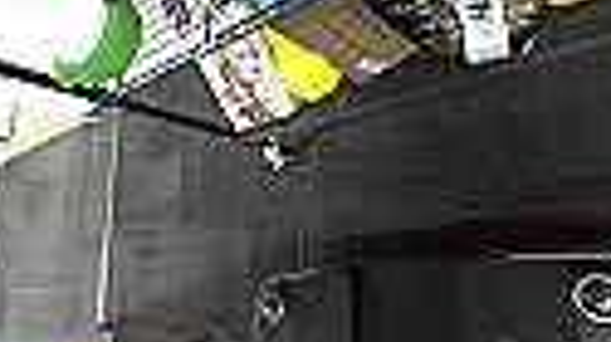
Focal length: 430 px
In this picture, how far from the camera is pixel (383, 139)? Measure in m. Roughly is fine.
1.08 m
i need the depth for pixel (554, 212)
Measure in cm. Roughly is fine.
84 cm
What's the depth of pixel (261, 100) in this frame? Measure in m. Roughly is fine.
0.97 m
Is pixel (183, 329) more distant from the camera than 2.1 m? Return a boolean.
False
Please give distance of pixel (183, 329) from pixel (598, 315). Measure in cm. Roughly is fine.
123 cm
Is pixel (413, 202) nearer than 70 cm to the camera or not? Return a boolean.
False
